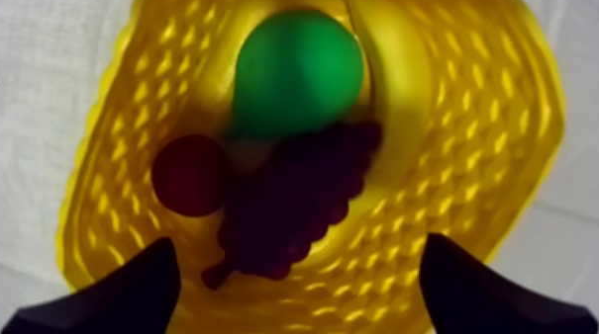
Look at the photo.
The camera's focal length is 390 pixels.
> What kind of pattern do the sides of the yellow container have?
a woven, basket-like pattern
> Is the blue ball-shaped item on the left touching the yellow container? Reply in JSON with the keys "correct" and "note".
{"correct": false, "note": "The ball-shaped item on the left is dark red, not blue. It is in the yellow container."}
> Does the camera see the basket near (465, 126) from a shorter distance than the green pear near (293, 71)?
No.
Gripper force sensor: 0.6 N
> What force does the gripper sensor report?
0.6 N
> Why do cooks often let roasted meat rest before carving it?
Resting helps the meat keep more of its juices when it is cut.
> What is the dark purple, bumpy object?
a bunch of grapes
